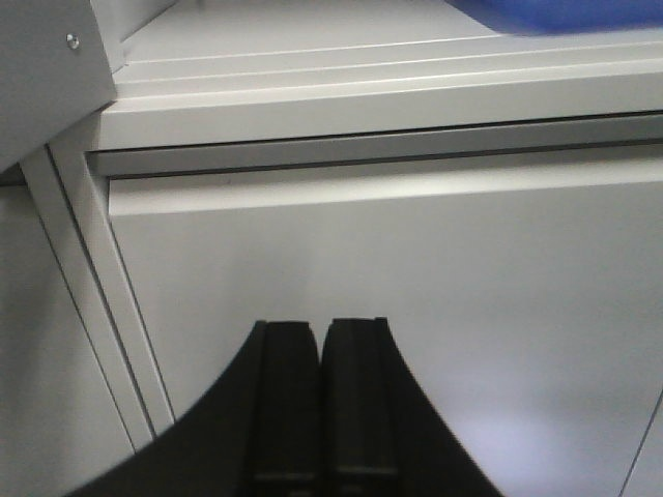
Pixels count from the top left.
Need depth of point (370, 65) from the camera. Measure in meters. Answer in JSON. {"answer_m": 0.318}
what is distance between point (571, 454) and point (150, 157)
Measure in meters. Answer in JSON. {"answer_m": 0.448}
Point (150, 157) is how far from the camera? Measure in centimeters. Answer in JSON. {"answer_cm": 31.9}
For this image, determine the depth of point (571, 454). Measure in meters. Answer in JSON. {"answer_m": 0.472}
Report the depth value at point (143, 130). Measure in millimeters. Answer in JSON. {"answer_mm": 306}
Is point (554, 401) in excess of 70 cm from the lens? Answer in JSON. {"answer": false}
